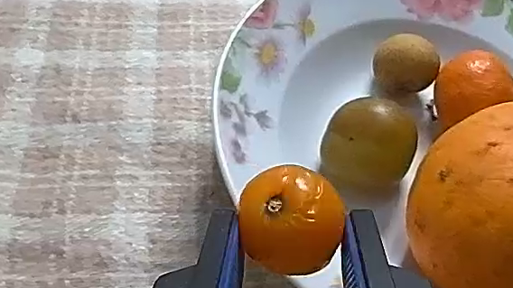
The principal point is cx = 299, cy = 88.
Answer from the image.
Estimate where the small tangerine is relative to the camera in 3D, returning x, y, z in inches with axes x right, y down, z forward.

0.0, 1.1, 4.3

